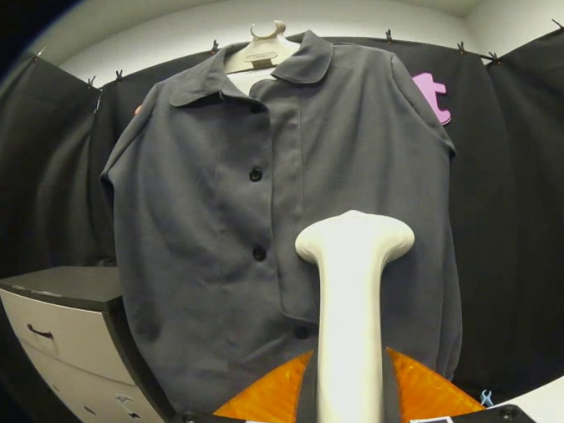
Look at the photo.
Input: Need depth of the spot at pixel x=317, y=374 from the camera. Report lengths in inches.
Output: 4 in
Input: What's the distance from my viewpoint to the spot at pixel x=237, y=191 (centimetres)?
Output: 30 cm
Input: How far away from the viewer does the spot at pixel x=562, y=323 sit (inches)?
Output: 21 in
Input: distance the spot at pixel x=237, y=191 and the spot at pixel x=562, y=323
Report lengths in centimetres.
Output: 121 cm
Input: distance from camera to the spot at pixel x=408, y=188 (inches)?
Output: 10 in
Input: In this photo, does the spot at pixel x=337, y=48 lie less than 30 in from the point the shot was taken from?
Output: Yes
